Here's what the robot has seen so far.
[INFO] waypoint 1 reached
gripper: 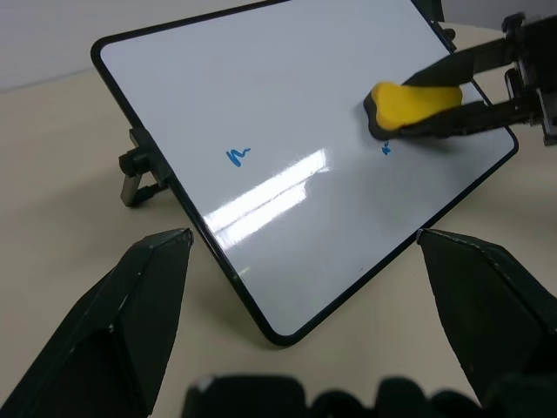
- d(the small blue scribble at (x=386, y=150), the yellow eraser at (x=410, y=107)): 32 mm
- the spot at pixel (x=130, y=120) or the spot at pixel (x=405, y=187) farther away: the spot at pixel (x=405, y=187)
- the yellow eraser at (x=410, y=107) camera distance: 226 mm
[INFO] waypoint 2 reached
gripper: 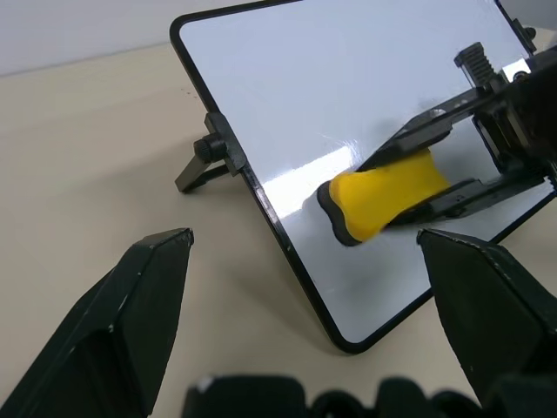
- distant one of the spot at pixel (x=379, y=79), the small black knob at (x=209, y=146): the spot at pixel (x=379, y=79)
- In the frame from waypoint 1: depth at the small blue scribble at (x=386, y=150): 241 mm
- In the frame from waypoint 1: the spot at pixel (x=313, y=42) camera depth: 246 mm
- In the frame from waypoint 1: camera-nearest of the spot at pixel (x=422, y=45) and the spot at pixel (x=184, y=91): the spot at pixel (x=184, y=91)
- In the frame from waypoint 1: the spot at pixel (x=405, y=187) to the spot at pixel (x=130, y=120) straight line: 179 mm
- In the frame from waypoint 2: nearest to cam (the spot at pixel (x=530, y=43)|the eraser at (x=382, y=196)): the eraser at (x=382, y=196)
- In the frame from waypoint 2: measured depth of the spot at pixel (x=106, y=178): 278 mm
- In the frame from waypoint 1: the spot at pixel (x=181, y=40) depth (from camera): 206 mm
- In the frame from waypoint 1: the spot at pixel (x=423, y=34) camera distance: 303 mm
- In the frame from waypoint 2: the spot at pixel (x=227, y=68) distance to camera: 186 mm
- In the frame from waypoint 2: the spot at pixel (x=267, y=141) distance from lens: 182 mm
